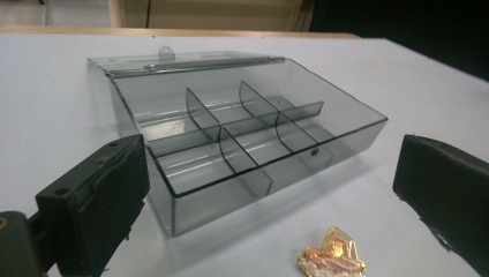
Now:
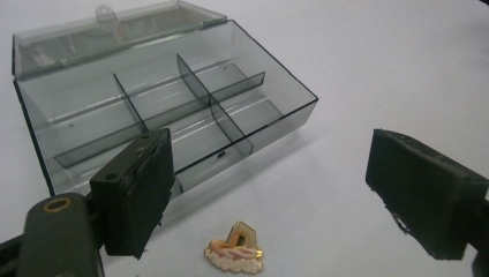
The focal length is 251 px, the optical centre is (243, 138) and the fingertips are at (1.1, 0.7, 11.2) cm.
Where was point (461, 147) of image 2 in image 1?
out of view
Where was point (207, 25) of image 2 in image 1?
[269, 59]
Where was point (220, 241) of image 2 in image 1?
[316, 249]
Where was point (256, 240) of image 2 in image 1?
[355, 251]
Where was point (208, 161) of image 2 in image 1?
[300, 156]
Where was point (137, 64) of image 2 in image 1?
[207, 83]
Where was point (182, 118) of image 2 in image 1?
[250, 133]
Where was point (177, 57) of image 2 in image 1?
[241, 83]
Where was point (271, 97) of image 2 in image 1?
[327, 126]
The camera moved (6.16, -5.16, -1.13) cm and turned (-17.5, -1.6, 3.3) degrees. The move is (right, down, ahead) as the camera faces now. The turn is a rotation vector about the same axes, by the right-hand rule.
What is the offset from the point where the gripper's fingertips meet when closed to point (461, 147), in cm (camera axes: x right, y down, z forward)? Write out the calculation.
Same point in image 1: out of view, so can't triangulate
Depth by eye ≈ 24.7 cm
Right of the camera ≈ 21.8 cm
Down from the camera ≈ 0.9 cm
From the fingertips = (right, down, depth) − fingertips = (21.8, 0.9, 24.7) − (1.1, 0.7, 11.2) = (20.7, 0.2, 13.5) cm
Is that point where the fingertips would close? no
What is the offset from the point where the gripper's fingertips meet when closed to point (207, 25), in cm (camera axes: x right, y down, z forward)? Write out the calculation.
Same point in image 1: (269, 59)
Lens distortion: small
Without the rotation = (269, 59) rotated by (17.5, 1.6, -3.3) degrees = (273, -40)
Shift in x = 273 − 207 = 66 px
Pixels from centre = 273 − 243 = 30 px
Depth = (focal length × move right − pixels from centre × move ahead) ÷ shift = (251 × 6.16 − 30 × (-1.13)) ÷ 66 = (1546.16 − (-33.9)) ÷ 66 = 1580.06 ÷ 66 = 23.9 cm
Right of the camera = (x − centre x) × depth ÷ focal length = (207 − 243) × 23.9 ÷ 251 = -3.4 cm
Down from the camera = (y − centre y) × depth ÷ focal length = (25 − 138) × 23.9 ÷ 251 = -10.8 cm
From the fingertips = (right, down, depth) − fingertips = (-3.4, -10.8, 23.9) − (1.1, 0.7, 11.2) = (-4.5, -11.5, 12.7) cm
Is that point where the fingertips would close? no
